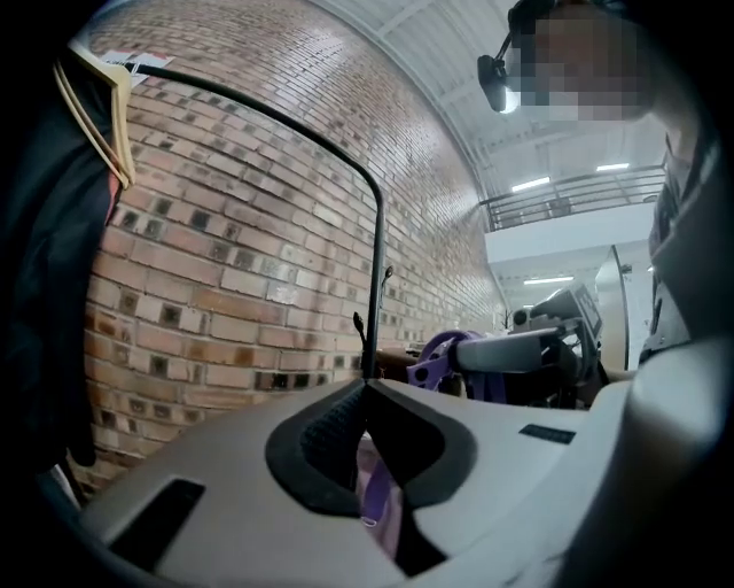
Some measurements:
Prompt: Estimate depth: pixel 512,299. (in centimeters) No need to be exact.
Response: approximately 430 centimeters

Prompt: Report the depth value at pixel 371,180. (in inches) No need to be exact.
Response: approximately 17 inches

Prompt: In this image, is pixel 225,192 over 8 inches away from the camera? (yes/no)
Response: yes

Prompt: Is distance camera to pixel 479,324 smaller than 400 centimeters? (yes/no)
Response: yes

